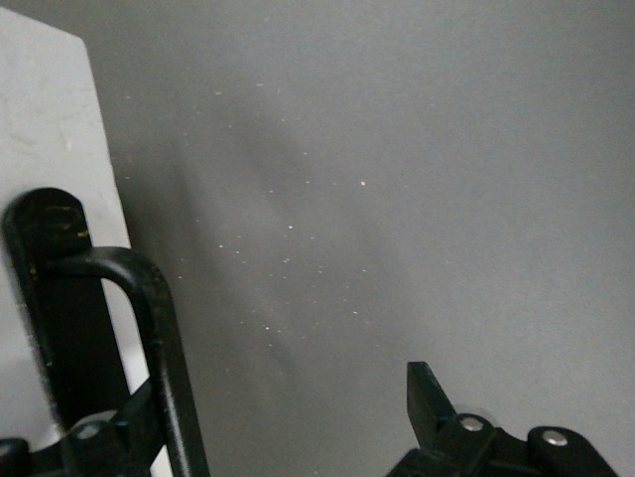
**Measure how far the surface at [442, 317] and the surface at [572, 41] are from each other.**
The distance from the surface at [442, 317] to the surface at [572, 41] is 198 millimeters.

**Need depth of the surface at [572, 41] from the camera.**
Judging by eye, the surface at [572, 41] is 235 millimeters from the camera.

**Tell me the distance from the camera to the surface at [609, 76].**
Seen from the camera, the surface at [609, 76] lies at a depth of 238 millimeters.

